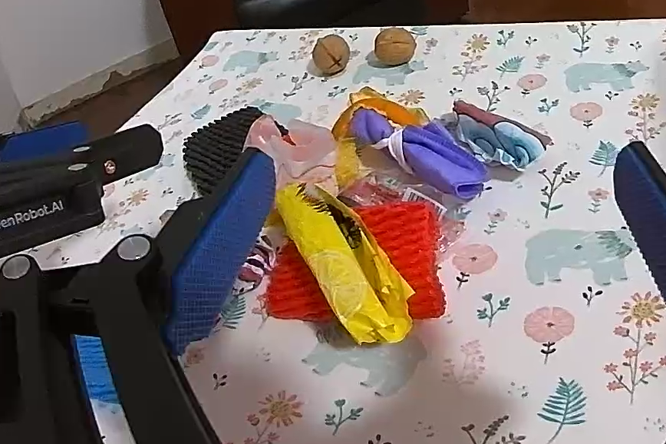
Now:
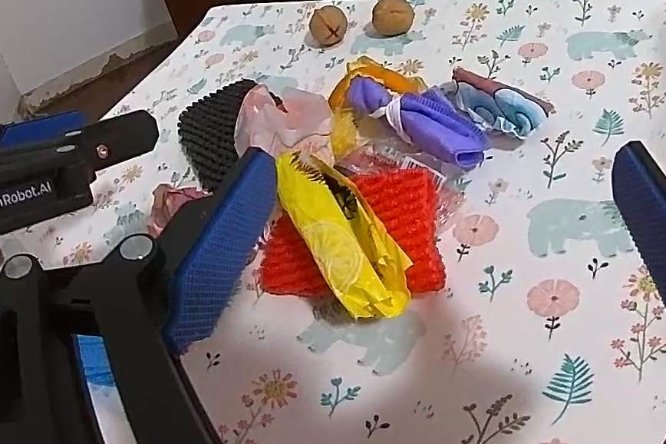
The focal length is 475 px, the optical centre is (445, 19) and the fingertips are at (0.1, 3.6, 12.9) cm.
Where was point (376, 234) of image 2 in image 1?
[379, 264]
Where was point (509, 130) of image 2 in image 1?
[507, 162]
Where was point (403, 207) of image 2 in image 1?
[406, 238]
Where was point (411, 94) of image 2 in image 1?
[413, 126]
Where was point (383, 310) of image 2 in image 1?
[385, 336]
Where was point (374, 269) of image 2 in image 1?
[377, 296]
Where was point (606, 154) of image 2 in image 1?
[602, 186]
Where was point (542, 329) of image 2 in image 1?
[538, 353]
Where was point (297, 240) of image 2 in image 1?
[302, 267]
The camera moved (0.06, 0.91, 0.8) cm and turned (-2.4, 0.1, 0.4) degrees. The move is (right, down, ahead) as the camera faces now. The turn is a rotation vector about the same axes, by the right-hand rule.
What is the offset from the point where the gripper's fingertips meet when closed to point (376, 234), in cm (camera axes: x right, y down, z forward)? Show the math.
Match in image 1: (379, 264)
Lens distortion: too large to triangulate
Estimated depth ≈ 17.4 cm
Right of the camera ≈ -2.7 cm
Down from the camera ≈ 8.6 cm
From the fingertips = (right, down, depth) − fingertips = (-2.7, 8.6, 17.4) − (0.1, 3.6, 12.9) = (-2.8, 5.0, 4.5) cm
Between the fingers? no
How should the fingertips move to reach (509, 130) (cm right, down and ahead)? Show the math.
Match in image 1: (507, 162)
Lens distortion: too large to triangulate
Estimated depth ≈ 26.7 cm
Right of the camera ≈ 3.7 cm
Down from the camera ≈ 6.4 cm
From the fingertips = (right, down, depth) − fingertips = (3.7, 6.4, 26.7) − (0.1, 3.6, 12.9) = (3.6, 2.8, 13.8) cm
Between the fingers? no
